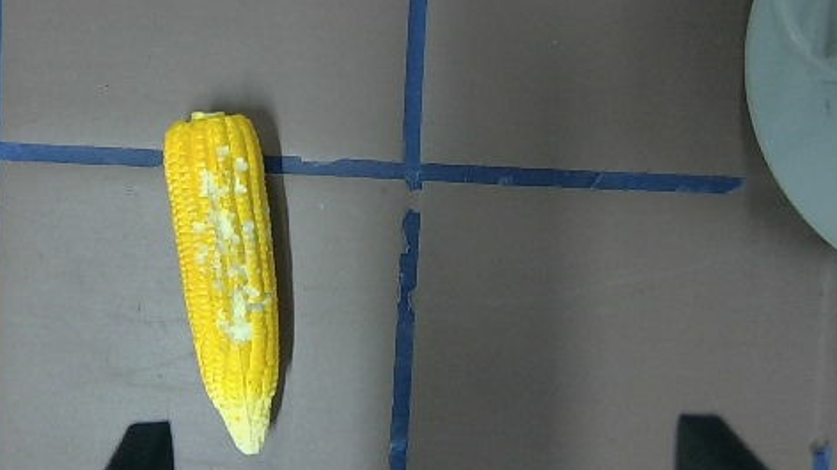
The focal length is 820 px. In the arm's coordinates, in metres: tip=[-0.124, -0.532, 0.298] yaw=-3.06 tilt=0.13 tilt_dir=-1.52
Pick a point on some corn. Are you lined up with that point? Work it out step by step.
Corn: at (213, 156)
Where the gripper would land: (379, 254)
Error right in the image ≈ -0.084 m
Error up in the image ≈ 0.057 m
Image right, in the arm's axes = (cos(yaw), sin(yaw)) = (cos(-3.06), sin(-3.06)) = (-0.997, -0.082)
Image up, in the arm's axes = (-sin(yaw), cos(yaw)) = (0.082, -0.997)
Move = error right × image right + error up × image up = -0.084 × (-0.997, -0.082) + 0.057 × (0.082, -0.997) = (0.088, -0.050) m
Target = tip + move = (-0.124, -0.532) + (0.088, -0.050) = (-0.036, -0.582) m
Distance to move = √(0.088² + (-0.050)²) = 0.101 m
Lined up (within 0.02 m)? 0.101 ≥ 0.02, so no
